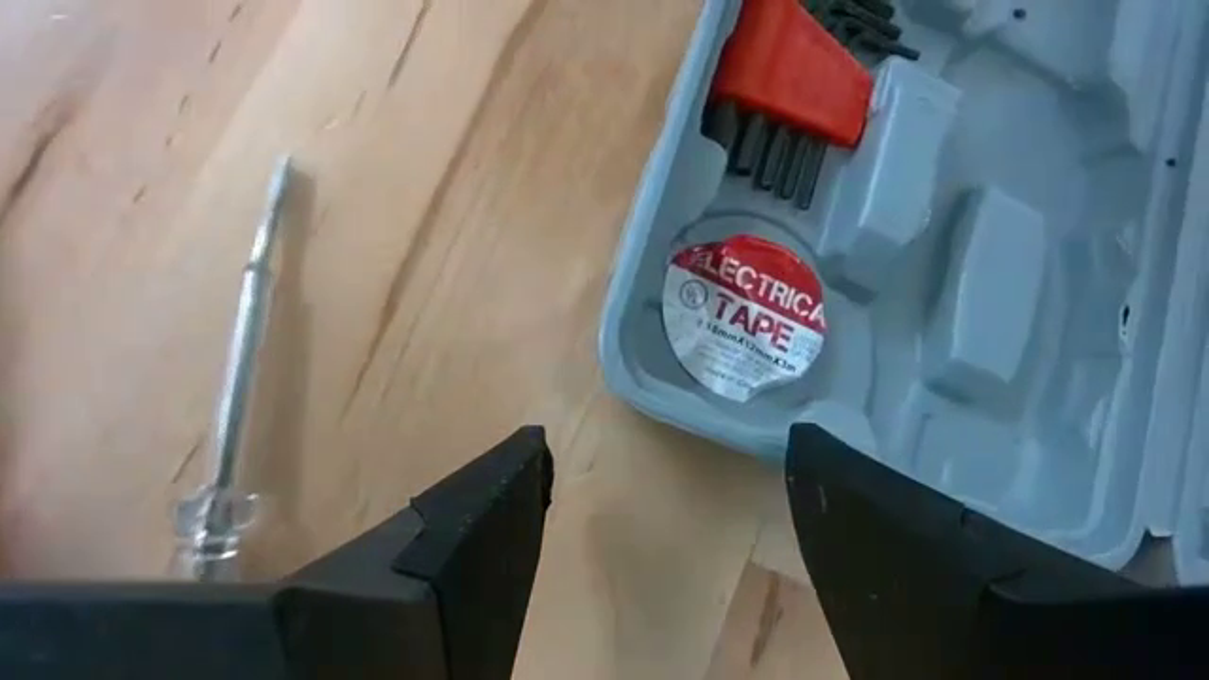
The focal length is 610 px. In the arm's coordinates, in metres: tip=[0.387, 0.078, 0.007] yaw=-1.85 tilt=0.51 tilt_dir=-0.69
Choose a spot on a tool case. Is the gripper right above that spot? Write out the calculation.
Tool case: pixel (1002, 229)
Spot straight below the gripper: (643, 448)
Offset right in the image ≈ 0.080 m
Offset up in the image ≈ 0.047 m
Image right, in the arm's axes = (cos(yaw), sin(yaw)) = (cos(-1.85), sin(-1.85)) = (-0.276, -0.961)
Image up, in the arm's axes = (-sin(yaw), cos(yaw)) = (0.961, -0.276)
Move = offset right × image right + offset up × image up = 0.080 × (-0.276, -0.961) + 0.047 × (0.961, -0.276) = (0.023, -0.090) m
New position = tip + move = (0.387, 0.078) + (0.023, -0.090) = (0.410, -0.012) m
Length of the move = √(0.023² + (-0.090)²) = 0.093 m
Lined up (within 0.02 m)? 0.093 ≥ 0.02, so no
